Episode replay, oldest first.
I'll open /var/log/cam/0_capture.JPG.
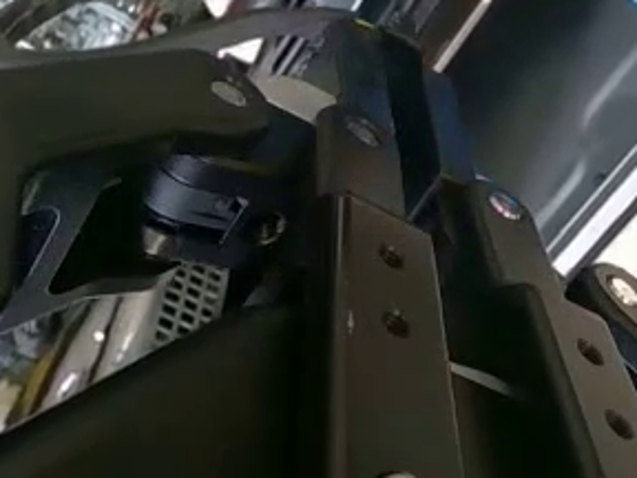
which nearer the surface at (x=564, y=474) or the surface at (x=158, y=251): The surface at (x=564, y=474)
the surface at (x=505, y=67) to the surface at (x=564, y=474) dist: 212 millimetres
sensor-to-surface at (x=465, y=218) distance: 123 millimetres
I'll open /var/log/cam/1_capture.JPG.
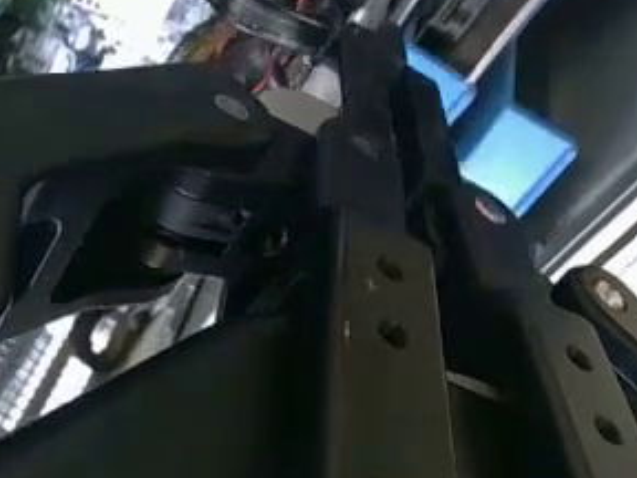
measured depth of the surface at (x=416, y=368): 83 millimetres
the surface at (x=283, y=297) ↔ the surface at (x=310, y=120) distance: 35 millimetres
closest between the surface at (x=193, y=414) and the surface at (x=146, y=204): The surface at (x=193, y=414)
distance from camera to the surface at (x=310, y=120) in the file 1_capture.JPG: 127 millimetres
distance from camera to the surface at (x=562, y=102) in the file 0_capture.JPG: 236 millimetres
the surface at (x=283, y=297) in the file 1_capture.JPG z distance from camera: 101 millimetres
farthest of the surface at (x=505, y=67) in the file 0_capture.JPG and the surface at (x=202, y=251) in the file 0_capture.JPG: The surface at (x=505, y=67) in the file 0_capture.JPG
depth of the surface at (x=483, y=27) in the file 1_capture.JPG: 202 millimetres
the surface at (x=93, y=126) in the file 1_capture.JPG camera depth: 95 millimetres
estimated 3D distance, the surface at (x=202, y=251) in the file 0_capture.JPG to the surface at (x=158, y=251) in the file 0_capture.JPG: 6 millimetres
